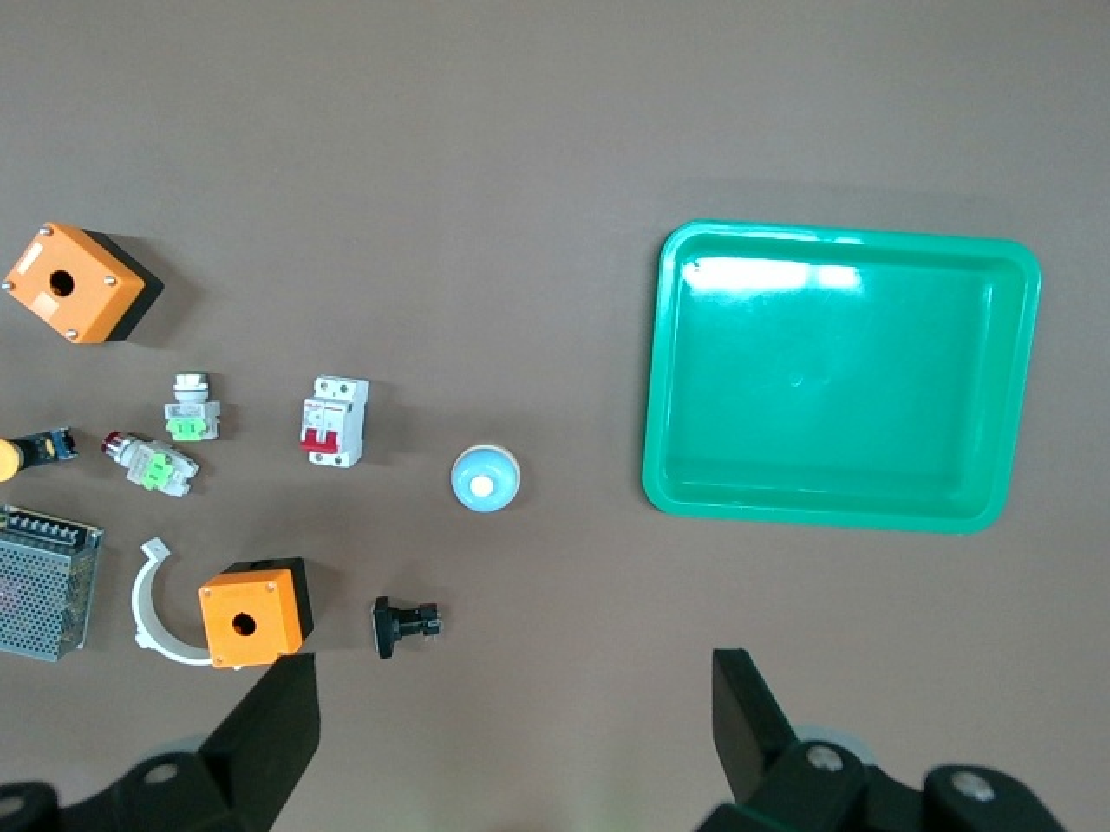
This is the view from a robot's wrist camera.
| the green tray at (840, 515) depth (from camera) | 61.4 centimeters |
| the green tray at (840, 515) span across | 33.4 centimeters |
